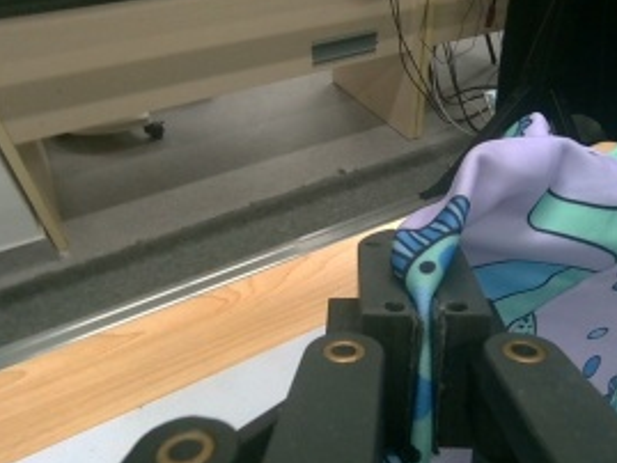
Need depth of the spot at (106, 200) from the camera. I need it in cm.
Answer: The spot at (106, 200) sits about 156.4 cm away.
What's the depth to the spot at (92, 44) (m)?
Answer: Looks like 1.165 m.
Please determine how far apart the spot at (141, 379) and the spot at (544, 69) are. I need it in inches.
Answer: 51.7 in or so.
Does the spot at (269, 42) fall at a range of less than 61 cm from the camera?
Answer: No.
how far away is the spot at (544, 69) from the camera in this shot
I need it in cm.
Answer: The depth is 129.7 cm.
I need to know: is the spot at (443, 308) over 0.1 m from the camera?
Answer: No.
